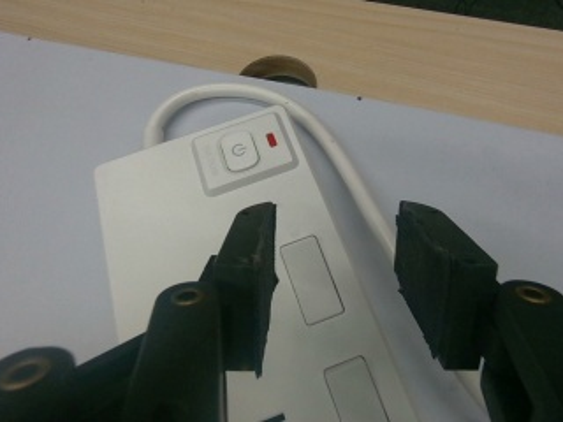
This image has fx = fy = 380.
Input: What's the minimum gripper opening that fits around the power button?
Output: 0.013 m
